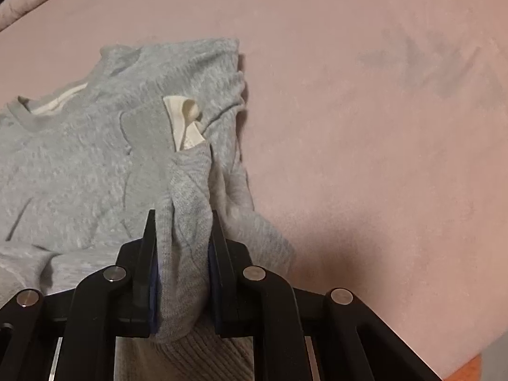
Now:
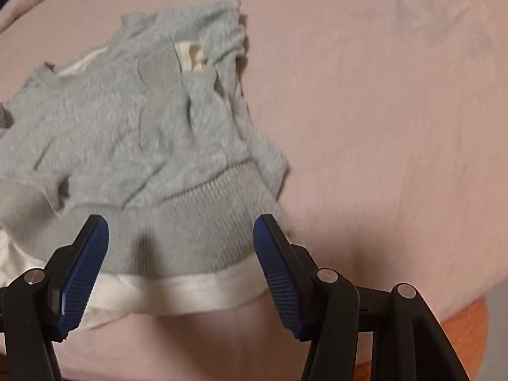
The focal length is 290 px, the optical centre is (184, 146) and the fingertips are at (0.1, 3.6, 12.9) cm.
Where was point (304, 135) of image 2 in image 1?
[311, 213]
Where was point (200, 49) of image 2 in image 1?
[194, 103]
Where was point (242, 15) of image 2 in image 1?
[239, 56]
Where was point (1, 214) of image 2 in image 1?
out of view
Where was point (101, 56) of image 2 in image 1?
[79, 95]
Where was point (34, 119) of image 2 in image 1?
[8, 169]
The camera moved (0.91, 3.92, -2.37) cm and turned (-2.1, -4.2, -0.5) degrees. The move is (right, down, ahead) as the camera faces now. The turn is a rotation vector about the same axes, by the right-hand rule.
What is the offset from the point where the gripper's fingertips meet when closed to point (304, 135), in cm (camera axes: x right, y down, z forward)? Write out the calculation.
Same point in image 1: (311, 213)
Lens distortion: too large to triangulate
Estimated depth ≈ 17.0 cm
Right of the camera ≈ 7.5 cm
Down from the camera ≈ -0.7 cm
From the fingertips = (right, down, depth) − fingertips = (7.5, -0.7, 17.0) − (0.1, 3.6, 12.9) = (7.4, -4.3, 4.1) cm
Is that point where the fingertips would close? no
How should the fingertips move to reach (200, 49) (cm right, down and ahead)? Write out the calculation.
Same point in image 1: (194, 103)
Lens distortion: too large to triangulate
Estimated depth ≈ 22.4 cm
Right of the camera ≈ 1.3 cm
Down from the camera ≈ -7.8 cm
From the fingertips = (right, down, depth) − fingertips = (1.3, -7.8, 22.4) − (0.1, 3.6, 12.9) = (1.2, -11.4, 9.5) cm
Is that point where the fingertips would close? no
